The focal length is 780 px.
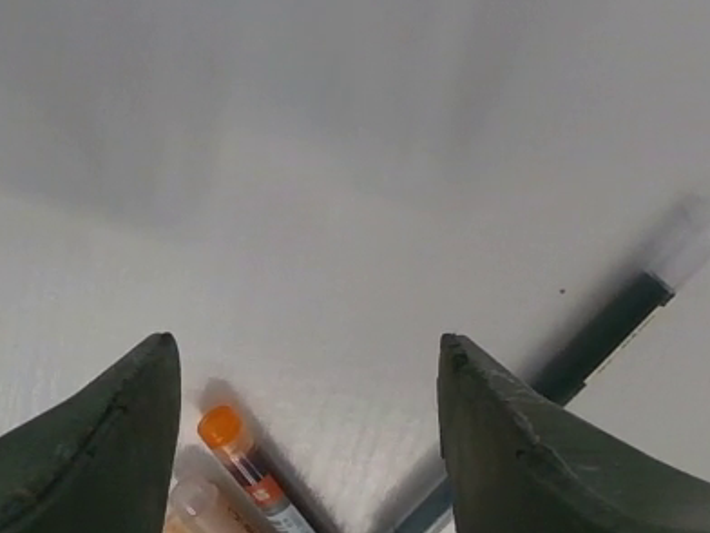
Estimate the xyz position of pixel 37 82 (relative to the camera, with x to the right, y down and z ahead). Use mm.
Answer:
(-62, -36, 148)

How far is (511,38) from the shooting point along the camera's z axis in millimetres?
161

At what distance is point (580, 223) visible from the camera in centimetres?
18.0

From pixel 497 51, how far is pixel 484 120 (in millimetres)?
14

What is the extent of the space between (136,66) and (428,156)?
6.3cm

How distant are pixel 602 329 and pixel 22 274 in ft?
0.438

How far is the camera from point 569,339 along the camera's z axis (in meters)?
0.191

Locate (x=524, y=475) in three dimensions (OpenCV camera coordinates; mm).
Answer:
(18, 23, 86)

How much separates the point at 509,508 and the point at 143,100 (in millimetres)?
105

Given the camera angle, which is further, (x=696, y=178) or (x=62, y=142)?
(x=696, y=178)

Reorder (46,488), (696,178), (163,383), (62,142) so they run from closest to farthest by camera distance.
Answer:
(46,488) < (163,383) < (62,142) < (696,178)

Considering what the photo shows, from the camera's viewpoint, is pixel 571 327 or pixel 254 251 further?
pixel 571 327

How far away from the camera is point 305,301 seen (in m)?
0.176

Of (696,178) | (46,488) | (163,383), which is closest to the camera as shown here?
(46,488)

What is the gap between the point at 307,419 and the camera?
187 mm

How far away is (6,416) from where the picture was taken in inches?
6.83

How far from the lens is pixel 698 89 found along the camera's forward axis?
0.173 m

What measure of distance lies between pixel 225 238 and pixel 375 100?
0.142 feet

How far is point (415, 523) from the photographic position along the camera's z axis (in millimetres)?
202

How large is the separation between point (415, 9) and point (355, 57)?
1.5 centimetres

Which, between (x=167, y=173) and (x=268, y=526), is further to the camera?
(x=268, y=526)

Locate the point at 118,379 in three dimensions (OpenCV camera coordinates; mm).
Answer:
(-35, 17, 114)

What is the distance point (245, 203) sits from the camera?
16.4 centimetres
